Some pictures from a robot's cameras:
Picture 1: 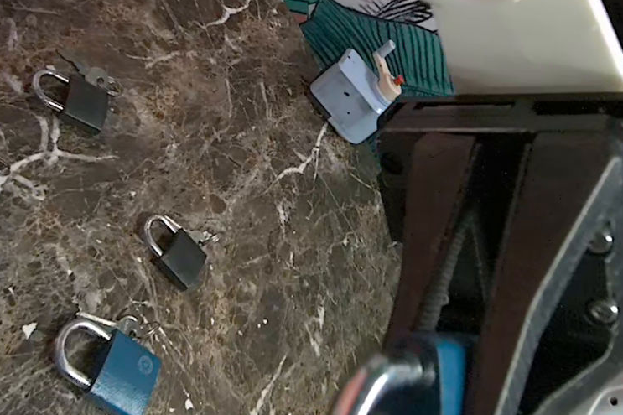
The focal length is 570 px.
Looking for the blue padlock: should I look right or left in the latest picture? left
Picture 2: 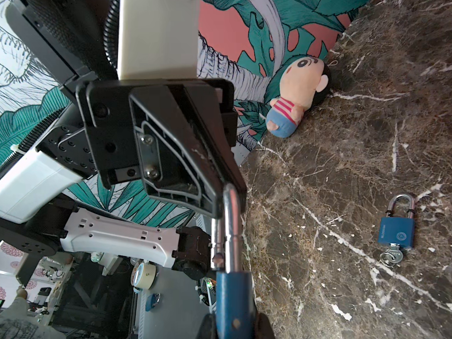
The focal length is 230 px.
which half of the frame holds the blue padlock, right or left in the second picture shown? right
